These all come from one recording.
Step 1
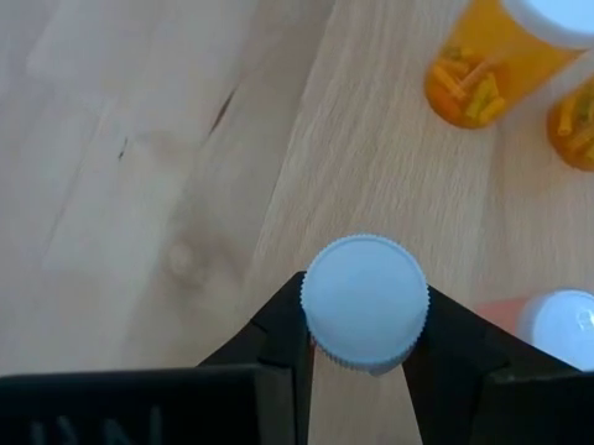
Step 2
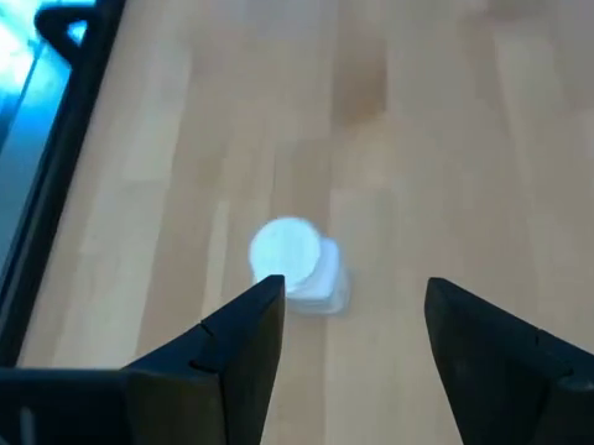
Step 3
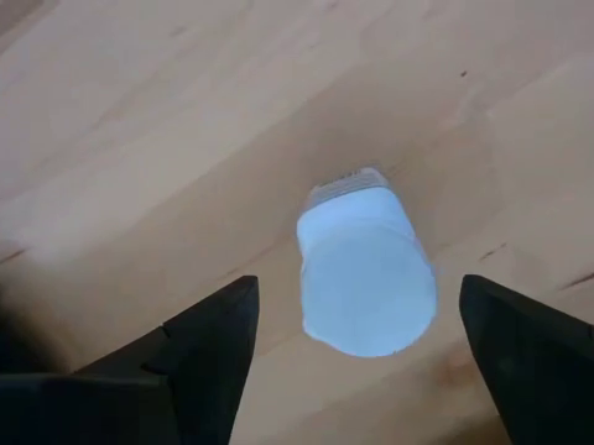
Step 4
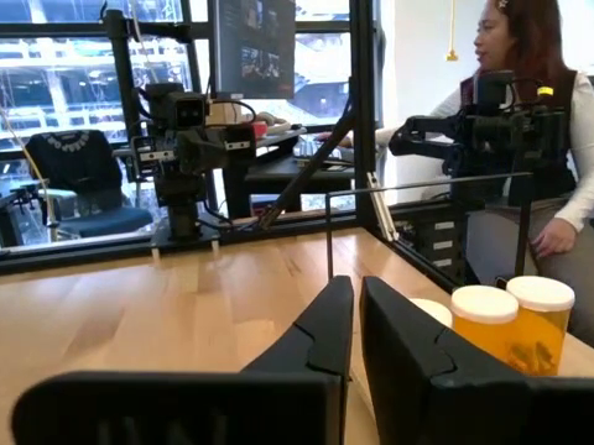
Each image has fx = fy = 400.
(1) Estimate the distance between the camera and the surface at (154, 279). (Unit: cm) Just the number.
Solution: 66.1
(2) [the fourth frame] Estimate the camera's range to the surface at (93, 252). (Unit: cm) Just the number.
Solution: 75.4
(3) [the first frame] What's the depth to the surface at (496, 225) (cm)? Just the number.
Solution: 16.6
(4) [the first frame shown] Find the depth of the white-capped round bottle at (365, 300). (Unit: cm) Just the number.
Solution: 8.1
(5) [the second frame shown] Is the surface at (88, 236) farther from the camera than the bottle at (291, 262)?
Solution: Yes.
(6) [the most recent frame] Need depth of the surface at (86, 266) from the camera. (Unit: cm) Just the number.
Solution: 73.9
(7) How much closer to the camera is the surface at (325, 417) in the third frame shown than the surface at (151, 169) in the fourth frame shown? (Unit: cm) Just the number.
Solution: 36.3
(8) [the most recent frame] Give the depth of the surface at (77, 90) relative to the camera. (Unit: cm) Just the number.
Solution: 329.2
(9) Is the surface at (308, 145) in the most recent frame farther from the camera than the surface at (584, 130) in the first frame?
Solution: Yes.
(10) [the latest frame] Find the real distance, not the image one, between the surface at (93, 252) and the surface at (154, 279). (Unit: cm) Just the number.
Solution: 17.4
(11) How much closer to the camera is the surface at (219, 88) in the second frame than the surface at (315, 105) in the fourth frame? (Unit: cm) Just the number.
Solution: 333.2
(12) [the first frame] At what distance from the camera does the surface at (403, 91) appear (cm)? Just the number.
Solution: 17.6
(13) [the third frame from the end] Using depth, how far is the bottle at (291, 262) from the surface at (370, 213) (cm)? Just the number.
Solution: 11.1
